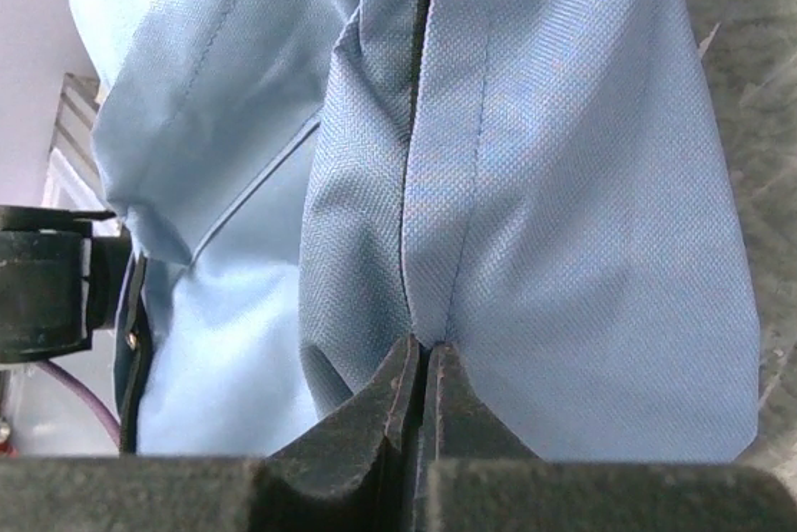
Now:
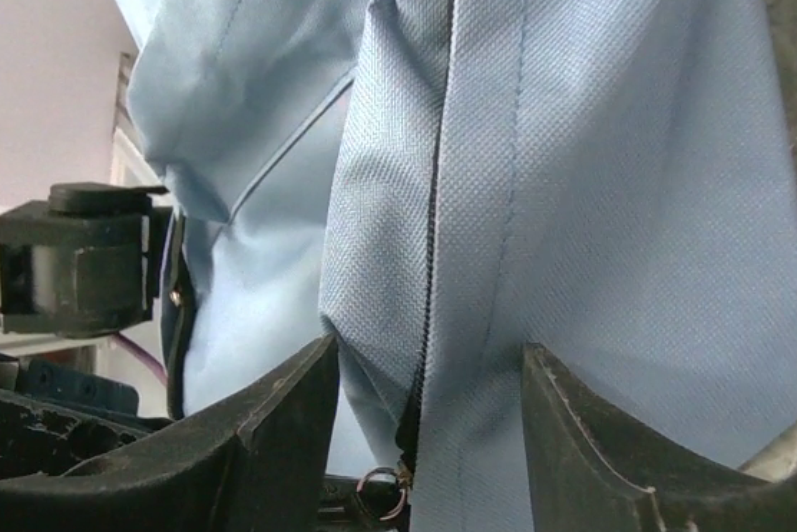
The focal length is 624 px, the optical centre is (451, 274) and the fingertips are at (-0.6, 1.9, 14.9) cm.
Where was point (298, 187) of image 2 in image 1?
[265, 225]
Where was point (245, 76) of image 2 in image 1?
[213, 118]
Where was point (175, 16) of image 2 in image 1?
[145, 57]
